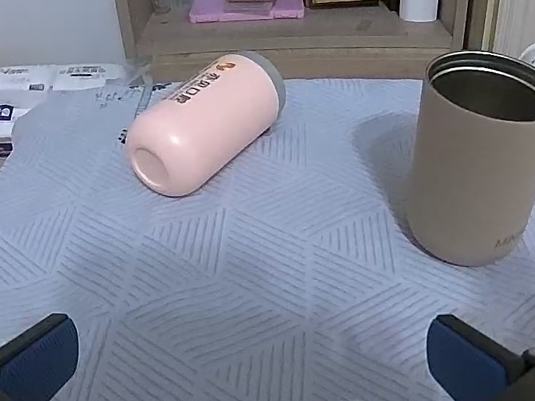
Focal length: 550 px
- Suppose the beige metal tumbler gets packed so it sits right over the pink cup. In the photo, does the beige metal tumbler move left or right?
- Left
- With only leftward moves allowed in the camera's view, which of the beige metal tumbler or the pink cup should be moved to close the gap between them?
- The beige metal tumbler
